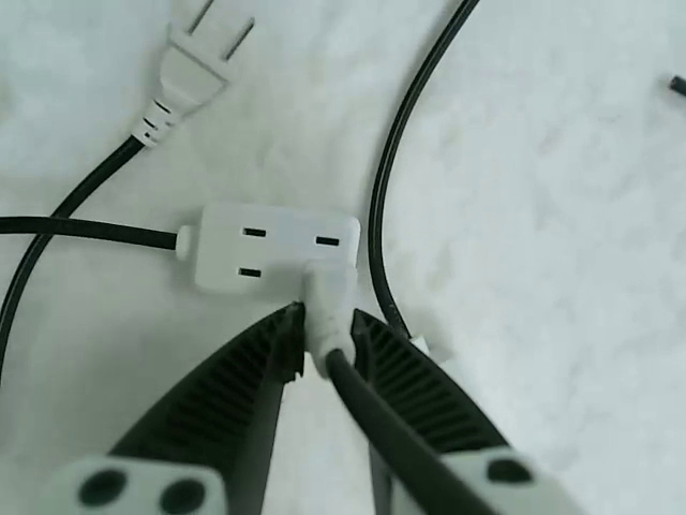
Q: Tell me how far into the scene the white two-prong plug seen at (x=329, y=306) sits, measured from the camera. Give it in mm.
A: The camera is 125 millimeters from the white two-prong plug seen at (x=329, y=306).
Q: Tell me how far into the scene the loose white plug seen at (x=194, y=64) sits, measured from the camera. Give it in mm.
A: The camera is 155 millimeters from the loose white plug seen at (x=194, y=64).
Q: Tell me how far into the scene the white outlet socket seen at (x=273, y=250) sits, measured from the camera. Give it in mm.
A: The camera is 154 millimeters from the white outlet socket seen at (x=273, y=250).
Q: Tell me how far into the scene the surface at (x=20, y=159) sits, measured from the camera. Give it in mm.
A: The camera is 157 millimeters from the surface at (x=20, y=159).
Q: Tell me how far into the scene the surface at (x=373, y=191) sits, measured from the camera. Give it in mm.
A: The camera is 154 millimeters from the surface at (x=373, y=191).
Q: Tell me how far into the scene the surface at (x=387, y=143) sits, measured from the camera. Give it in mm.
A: The camera is 153 millimeters from the surface at (x=387, y=143).
